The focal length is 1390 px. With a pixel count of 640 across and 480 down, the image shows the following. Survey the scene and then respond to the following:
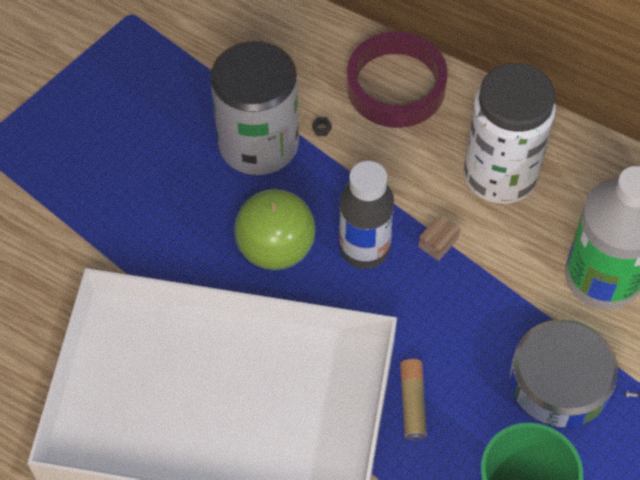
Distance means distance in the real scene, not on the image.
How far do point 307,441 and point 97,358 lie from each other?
192 mm

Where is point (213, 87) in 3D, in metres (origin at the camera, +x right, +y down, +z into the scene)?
(-0.090, -0.130, 1.181)

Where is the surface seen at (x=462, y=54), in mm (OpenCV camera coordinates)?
(186, -242, 1810)

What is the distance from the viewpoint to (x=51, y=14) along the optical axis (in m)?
1.36

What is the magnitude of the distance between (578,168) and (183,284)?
37.9 centimetres

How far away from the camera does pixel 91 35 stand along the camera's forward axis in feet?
4.41

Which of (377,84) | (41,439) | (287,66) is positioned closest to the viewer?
(41,439)

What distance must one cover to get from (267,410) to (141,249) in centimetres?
19.1

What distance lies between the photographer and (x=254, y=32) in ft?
4.41

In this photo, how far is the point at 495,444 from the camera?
1.04 metres

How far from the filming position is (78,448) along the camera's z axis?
3.715 ft

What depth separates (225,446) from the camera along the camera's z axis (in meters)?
1.13

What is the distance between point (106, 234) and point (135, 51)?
0.20m

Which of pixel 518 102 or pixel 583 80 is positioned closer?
pixel 518 102

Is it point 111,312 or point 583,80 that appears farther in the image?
point 583,80

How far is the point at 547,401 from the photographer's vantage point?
1.12 m

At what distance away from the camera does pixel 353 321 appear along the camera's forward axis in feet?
3.82
